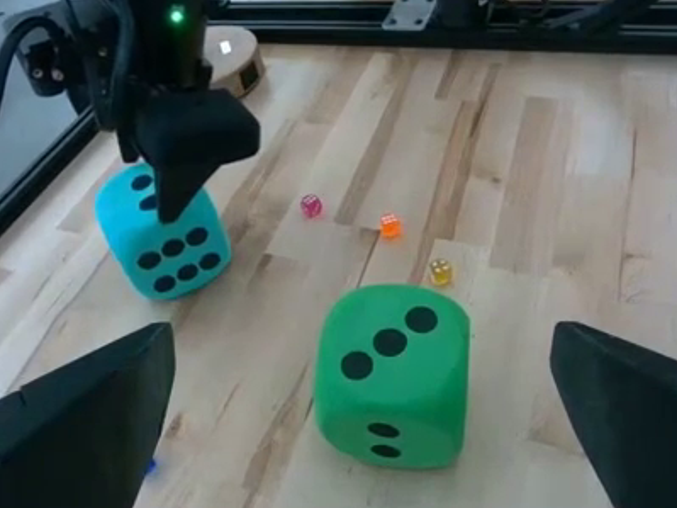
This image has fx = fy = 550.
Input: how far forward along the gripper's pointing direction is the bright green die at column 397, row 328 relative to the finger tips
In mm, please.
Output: 163 millimeters
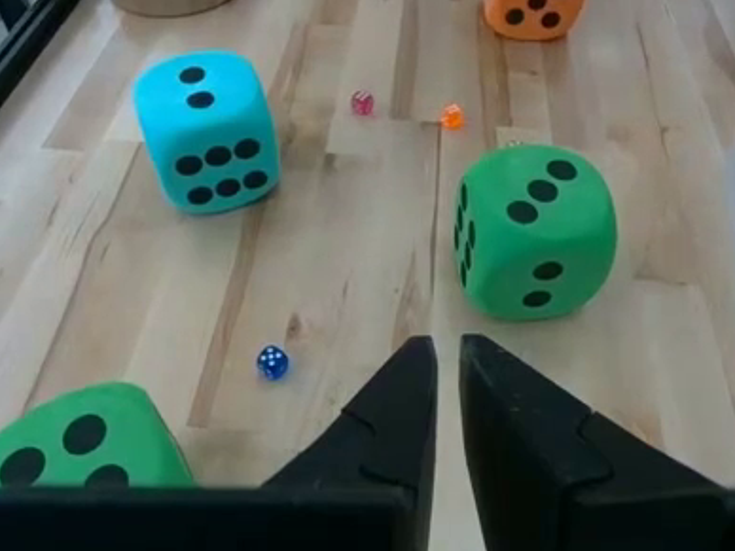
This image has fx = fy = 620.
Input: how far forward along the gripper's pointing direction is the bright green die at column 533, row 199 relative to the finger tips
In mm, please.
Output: 230 millimeters
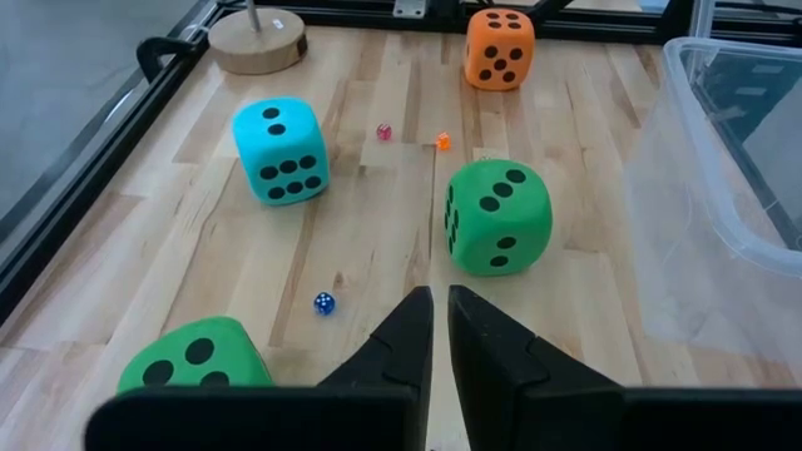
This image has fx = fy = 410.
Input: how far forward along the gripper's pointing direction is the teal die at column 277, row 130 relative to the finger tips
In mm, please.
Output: 299 millimeters
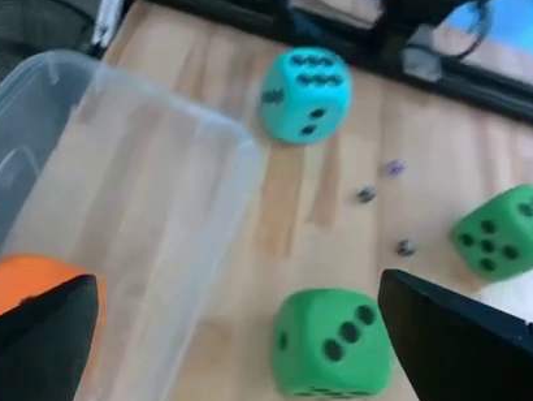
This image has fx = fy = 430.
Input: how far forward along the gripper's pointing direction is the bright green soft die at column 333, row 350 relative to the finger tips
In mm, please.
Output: 173 millimeters
